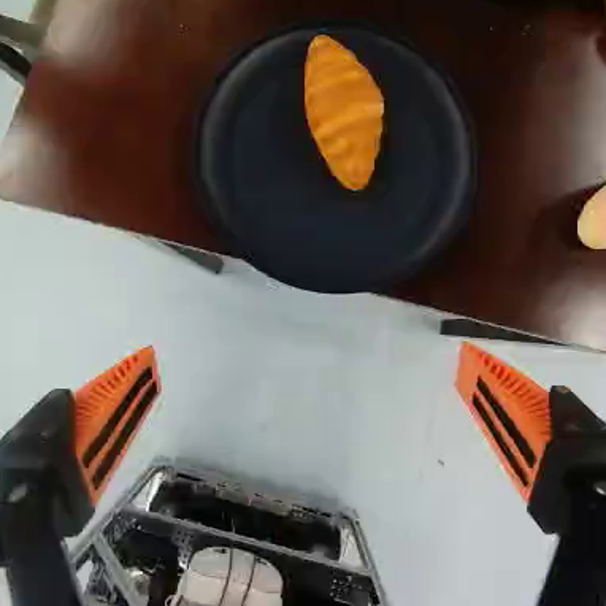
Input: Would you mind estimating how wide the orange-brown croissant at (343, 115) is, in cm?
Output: 6.3
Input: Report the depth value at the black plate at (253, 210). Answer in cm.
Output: 33.6
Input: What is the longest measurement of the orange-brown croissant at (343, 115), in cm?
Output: 11.6
